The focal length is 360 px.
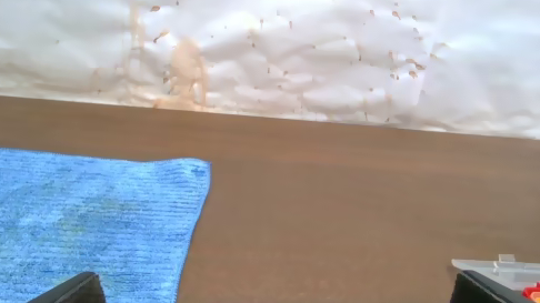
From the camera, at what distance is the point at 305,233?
0.371 meters

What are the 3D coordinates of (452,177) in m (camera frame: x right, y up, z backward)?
(0.256, -0.036, -0.502)

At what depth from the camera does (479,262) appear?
355mm

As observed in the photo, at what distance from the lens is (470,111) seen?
0.632 m

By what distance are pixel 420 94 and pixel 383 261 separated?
0.369 m

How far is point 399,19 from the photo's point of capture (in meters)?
0.564

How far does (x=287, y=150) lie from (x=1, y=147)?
0.377 meters

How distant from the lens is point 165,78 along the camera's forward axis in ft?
1.971

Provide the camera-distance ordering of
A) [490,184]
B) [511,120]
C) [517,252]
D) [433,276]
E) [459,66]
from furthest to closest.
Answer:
[511,120] > [459,66] > [490,184] > [517,252] > [433,276]

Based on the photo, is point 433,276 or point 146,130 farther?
point 146,130

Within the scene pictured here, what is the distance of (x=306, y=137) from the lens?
572mm

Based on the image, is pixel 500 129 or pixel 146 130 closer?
pixel 146 130

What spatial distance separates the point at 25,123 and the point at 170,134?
0.690 ft

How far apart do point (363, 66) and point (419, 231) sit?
0.305 meters

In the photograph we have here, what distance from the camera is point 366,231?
1.260 ft

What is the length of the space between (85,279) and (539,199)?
557 mm

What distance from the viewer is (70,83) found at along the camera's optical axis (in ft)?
1.973

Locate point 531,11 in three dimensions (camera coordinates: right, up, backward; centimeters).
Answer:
(40.8, 21.9, -56.4)

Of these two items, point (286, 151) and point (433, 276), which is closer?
point (433, 276)

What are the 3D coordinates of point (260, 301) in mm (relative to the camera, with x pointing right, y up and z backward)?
(-8, -123, -292)

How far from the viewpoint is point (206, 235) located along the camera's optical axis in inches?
13.92

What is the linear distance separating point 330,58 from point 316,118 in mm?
105

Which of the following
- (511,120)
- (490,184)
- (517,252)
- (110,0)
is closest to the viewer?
(517,252)
